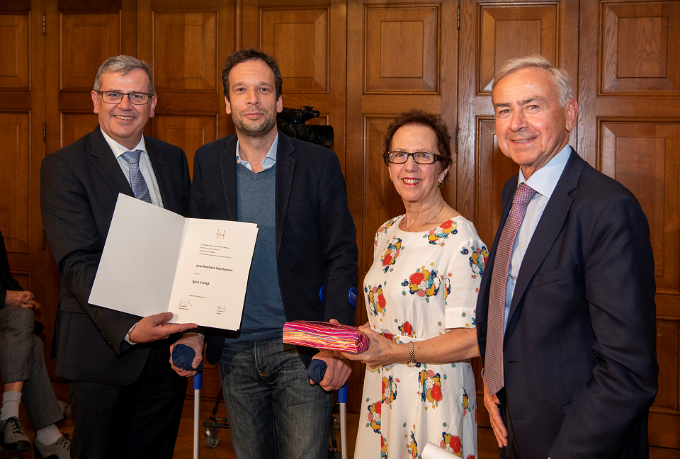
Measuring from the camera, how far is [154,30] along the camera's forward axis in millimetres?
3873

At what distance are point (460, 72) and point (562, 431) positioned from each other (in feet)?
9.33

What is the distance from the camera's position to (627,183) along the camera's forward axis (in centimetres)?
346

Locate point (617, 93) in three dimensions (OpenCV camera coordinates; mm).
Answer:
(1853, -911, 3441)

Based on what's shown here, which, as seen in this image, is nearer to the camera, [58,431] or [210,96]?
[58,431]

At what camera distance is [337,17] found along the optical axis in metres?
3.66

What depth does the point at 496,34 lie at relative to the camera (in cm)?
351

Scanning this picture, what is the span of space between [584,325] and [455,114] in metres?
2.58

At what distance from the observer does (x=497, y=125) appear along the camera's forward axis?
146 cm

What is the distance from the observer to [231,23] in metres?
3.78

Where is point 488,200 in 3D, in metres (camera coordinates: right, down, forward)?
(1.04, -0.21, 3.60)

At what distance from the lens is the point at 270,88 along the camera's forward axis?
1.90 meters

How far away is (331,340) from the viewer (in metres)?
1.41

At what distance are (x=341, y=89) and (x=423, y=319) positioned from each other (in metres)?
2.44

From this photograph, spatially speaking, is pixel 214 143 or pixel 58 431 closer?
pixel 214 143

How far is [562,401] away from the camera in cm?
127

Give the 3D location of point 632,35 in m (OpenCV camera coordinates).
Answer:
(1.93, -1.28, 3.40)

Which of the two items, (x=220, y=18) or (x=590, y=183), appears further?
(x=220, y=18)

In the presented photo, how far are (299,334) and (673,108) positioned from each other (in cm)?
321

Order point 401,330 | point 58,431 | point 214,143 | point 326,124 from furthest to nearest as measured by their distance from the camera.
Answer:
point 326,124 > point 58,431 > point 214,143 > point 401,330

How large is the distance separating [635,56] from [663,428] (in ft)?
8.16

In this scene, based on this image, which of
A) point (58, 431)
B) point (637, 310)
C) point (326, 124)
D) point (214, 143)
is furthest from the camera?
point (326, 124)

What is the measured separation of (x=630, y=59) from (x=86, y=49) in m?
3.94
